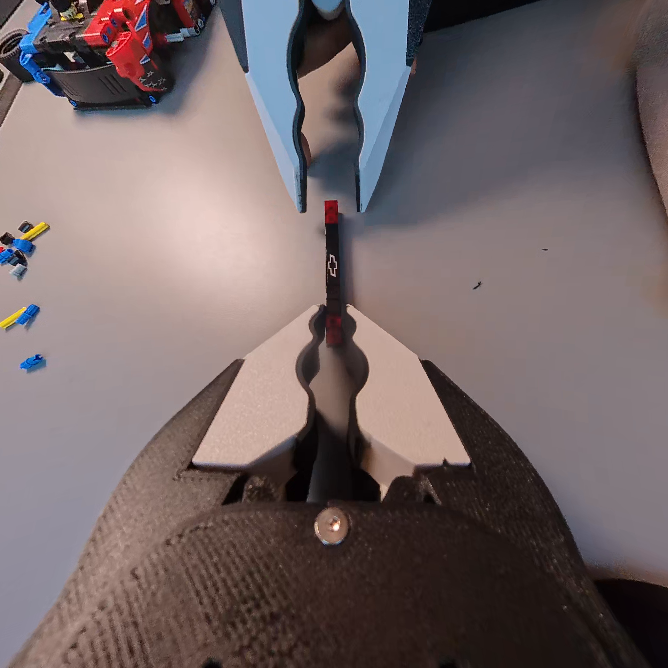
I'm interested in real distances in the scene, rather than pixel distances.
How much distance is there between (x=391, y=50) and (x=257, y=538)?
0.181 m

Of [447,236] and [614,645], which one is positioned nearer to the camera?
[614,645]

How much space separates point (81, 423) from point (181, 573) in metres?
0.181

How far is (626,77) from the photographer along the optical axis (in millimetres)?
159

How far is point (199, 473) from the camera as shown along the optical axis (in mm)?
63

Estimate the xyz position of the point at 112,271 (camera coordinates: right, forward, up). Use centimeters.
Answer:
(-15.9, 20.1, 4.5)

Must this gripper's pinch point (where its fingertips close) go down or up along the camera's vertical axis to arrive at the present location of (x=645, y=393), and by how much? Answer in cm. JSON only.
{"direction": "down", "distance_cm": 3.9}

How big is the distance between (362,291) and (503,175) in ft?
0.341

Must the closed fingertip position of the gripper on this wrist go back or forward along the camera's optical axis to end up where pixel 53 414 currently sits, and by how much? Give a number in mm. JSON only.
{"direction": "forward", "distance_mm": 24}

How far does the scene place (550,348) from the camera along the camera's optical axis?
0.130 m

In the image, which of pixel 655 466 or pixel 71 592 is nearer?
pixel 71 592

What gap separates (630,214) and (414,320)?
0.117 metres

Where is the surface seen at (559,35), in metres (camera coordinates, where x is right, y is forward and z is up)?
(0.143, 0.177, 0.189)

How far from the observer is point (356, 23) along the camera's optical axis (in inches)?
4.71

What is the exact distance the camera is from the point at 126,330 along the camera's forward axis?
7.23 inches

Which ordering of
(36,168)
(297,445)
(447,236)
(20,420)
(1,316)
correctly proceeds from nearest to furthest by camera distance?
(297,445) → (447,236) → (20,420) → (1,316) → (36,168)

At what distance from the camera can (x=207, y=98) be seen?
9.21 inches

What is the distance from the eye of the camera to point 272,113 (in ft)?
0.447

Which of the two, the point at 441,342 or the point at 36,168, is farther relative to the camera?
the point at 36,168

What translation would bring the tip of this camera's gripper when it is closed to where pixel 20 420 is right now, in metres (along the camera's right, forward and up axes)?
(-0.201, 0.027, -0.070)

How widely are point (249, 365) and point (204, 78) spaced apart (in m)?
0.288

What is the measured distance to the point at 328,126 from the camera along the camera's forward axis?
19.7 cm

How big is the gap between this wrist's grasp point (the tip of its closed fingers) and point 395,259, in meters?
0.045

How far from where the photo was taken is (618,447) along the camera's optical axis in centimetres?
11.4

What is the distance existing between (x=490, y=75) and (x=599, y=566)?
10.41 inches

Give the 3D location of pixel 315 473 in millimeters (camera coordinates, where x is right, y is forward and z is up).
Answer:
(-9, 136, -67)

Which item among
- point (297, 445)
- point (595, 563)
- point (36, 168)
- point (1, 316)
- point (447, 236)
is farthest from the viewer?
point (36, 168)
